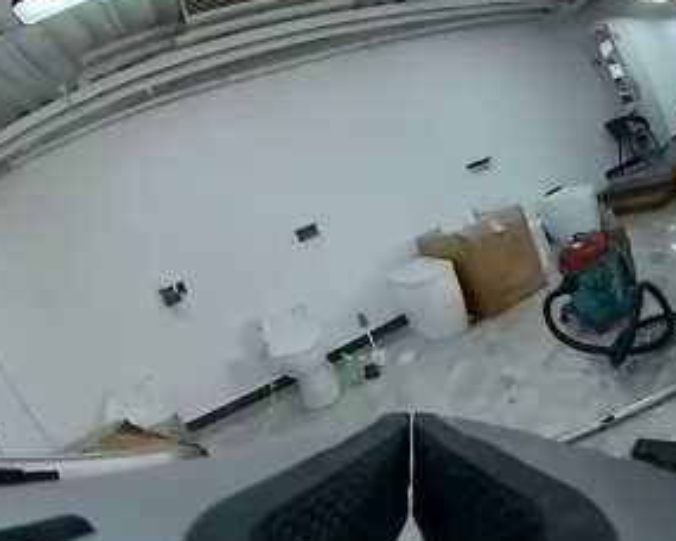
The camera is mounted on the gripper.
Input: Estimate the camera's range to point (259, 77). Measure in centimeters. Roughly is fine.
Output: The camera is 279 cm from point (259, 77).
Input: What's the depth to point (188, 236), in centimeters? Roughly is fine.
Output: Roughly 273 cm.
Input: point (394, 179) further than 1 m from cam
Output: yep
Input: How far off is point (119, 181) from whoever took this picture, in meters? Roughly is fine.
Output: It's roughly 2.62 m from the lens.
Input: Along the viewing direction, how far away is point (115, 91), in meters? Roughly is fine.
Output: 2.27 m or so.
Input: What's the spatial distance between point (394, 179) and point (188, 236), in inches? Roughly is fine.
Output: Approximately 69 in.
